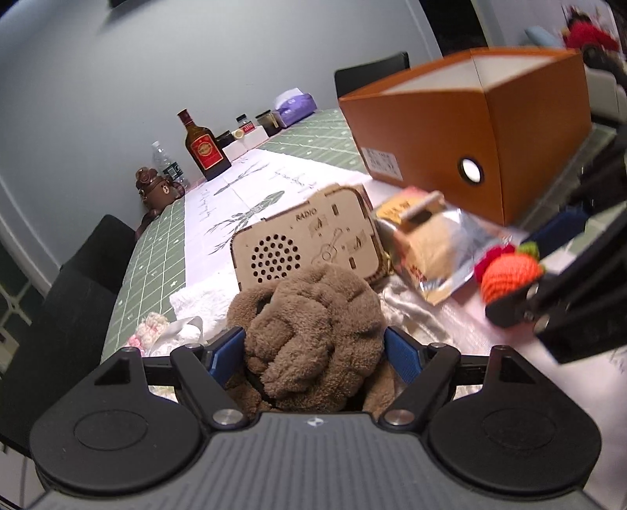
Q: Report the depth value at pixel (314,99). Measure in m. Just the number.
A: 1.082
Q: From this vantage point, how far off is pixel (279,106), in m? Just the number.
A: 1.006
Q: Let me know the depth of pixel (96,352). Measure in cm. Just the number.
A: 36.6
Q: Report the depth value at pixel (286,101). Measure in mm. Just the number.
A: 1000
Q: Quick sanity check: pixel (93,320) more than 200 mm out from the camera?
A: Yes
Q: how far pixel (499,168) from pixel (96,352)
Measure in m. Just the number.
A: 0.571
